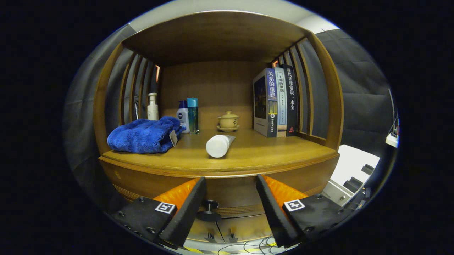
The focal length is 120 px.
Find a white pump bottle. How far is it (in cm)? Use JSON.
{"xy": [153, 107], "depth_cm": 37.7}
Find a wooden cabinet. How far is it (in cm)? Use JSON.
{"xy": [220, 177], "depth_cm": 14.6}
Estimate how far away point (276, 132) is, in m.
0.34
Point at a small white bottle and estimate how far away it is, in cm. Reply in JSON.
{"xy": [182, 116], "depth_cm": 42.0}
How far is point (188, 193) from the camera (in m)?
0.10
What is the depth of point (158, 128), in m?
0.23
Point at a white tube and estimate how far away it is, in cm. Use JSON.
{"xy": [219, 145], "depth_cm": 18.9}
